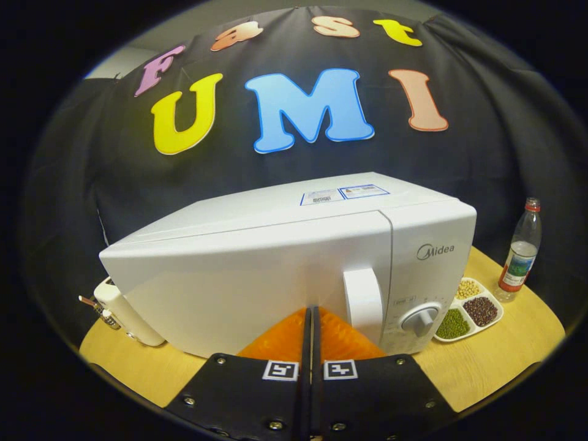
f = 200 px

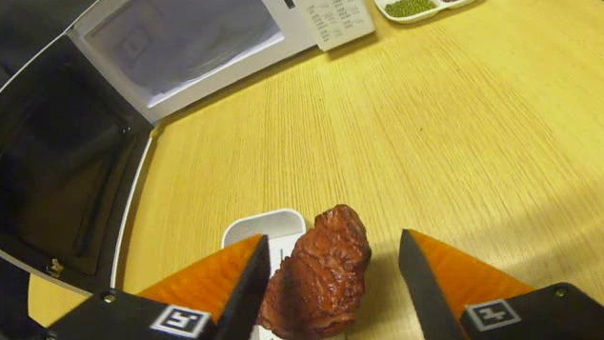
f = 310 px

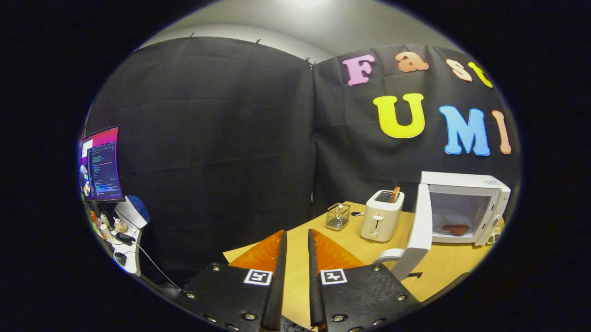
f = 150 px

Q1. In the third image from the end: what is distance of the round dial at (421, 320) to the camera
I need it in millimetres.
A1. 121

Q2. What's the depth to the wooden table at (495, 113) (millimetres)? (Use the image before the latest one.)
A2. 223

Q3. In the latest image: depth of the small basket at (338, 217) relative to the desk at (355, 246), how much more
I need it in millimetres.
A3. 132

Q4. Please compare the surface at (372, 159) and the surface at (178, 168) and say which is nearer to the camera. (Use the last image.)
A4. surface at (178, 168)

